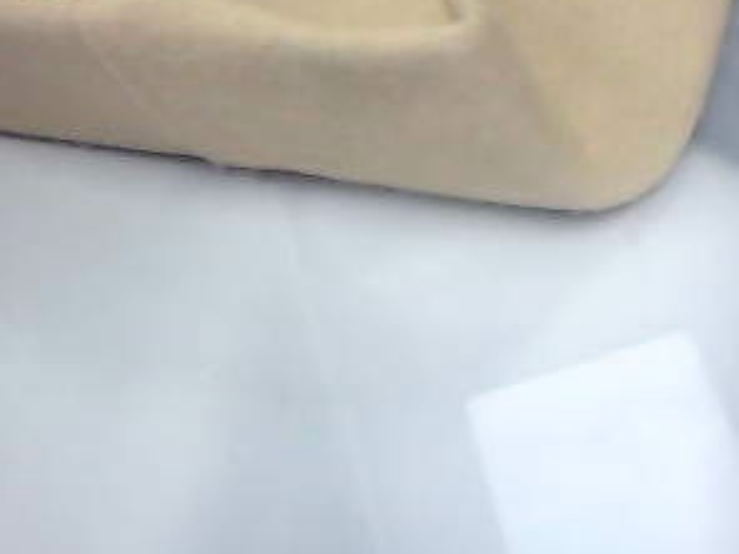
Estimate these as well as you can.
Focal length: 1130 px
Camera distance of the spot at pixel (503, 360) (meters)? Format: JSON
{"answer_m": 0.166}
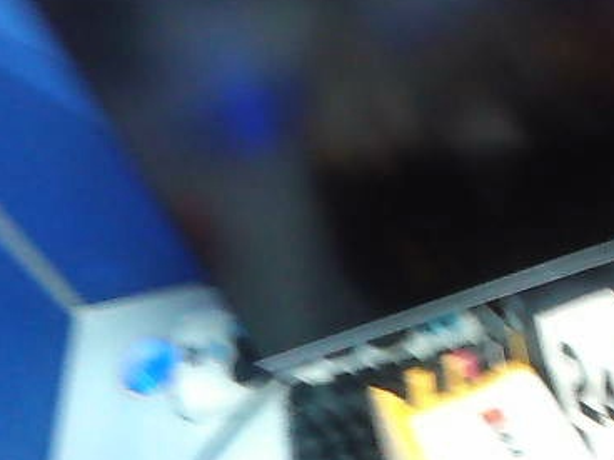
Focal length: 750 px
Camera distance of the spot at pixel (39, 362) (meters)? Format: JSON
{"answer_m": 0.719}
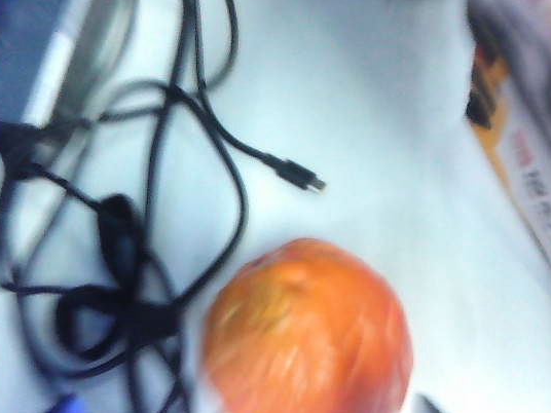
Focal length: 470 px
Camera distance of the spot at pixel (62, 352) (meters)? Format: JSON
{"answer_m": 0.229}
